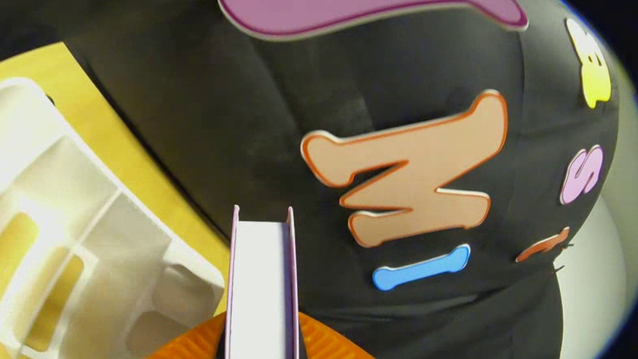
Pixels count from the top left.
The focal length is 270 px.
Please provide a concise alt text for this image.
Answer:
Gripper holding a book-like object before colourful letters on black
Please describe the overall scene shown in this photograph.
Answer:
A thin, book-like object with a pale page edge and darker covers stands at the bottom of the view, between orange ribbed gripper fingers. Behind it is a black surface decorated with colourful cut-out letters and other shapes. A white plastic container with openings sits on a yellow surface at the left.
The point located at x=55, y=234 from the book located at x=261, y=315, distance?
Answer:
0.324 metres
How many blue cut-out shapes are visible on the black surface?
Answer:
There is one blue cut-out shape on the black surface.
